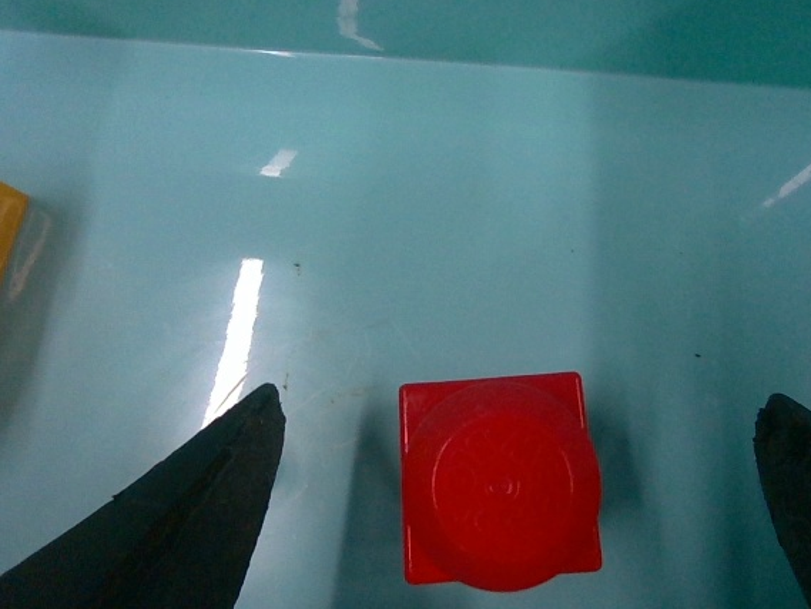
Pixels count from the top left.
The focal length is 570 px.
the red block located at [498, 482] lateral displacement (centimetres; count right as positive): -0.5
